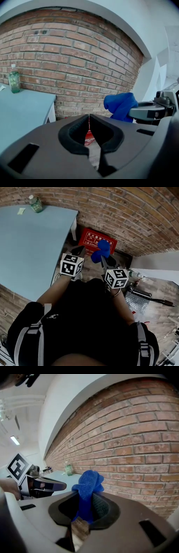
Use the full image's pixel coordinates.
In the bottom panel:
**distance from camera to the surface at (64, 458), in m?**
~0.850 metres

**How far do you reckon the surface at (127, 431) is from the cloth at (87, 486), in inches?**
~14.4 inches

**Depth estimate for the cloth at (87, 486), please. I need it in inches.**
~3.7 inches

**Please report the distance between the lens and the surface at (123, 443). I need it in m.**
~0.294 metres

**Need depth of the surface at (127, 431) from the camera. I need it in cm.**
~25.6 centimetres

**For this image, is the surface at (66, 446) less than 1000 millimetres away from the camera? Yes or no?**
yes

